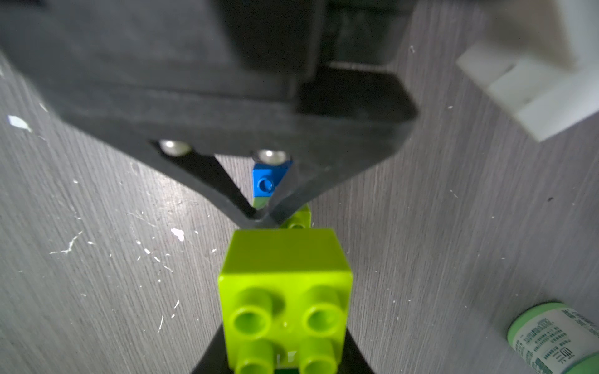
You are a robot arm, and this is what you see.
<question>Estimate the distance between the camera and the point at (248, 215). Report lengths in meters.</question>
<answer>0.087 meters</answer>
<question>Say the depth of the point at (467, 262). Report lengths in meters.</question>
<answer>0.172 meters</answer>
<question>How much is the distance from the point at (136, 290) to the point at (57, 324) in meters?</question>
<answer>0.080 meters</answer>
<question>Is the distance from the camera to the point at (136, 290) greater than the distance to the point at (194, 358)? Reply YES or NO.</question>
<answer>NO</answer>
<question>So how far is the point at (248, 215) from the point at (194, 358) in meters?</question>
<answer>0.191 meters</answer>
